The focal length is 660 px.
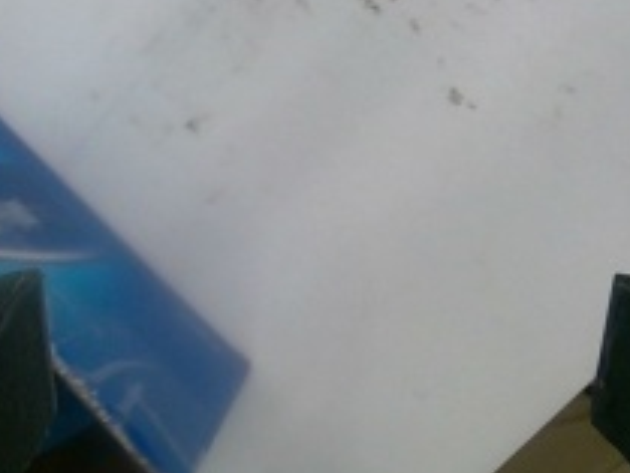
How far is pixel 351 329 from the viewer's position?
14.57 inches

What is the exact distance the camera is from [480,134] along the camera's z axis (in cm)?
36.7

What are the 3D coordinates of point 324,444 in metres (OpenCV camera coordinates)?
(0.004, 0.119, 0.372)

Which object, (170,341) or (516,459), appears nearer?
(170,341)

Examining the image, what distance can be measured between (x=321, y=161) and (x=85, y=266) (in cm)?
14.4

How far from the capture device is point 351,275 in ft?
1.21

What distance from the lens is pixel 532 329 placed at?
0.37 meters

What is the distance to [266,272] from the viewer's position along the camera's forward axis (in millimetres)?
368

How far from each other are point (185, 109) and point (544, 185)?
20.1cm

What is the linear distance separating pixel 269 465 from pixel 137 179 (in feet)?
0.59

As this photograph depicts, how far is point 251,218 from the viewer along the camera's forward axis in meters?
0.37

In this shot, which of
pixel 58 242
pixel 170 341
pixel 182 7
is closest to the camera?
pixel 58 242

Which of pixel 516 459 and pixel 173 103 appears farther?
pixel 516 459

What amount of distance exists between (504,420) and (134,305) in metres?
0.22

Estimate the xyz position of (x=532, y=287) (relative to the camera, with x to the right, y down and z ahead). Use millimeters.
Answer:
(118, 28, 370)

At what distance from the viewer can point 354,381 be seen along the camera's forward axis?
1.218ft

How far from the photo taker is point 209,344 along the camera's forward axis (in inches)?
13.49

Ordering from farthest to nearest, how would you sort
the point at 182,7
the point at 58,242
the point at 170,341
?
the point at 182,7 → the point at 170,341 → the point at 58,242

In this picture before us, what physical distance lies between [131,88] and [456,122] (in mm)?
181

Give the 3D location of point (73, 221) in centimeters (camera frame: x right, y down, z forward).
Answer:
(-12.2, -0.8, 32.2)

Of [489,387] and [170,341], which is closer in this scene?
[170,341]

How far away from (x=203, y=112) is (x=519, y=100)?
0.17 m

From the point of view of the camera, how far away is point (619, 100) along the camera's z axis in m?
0.37
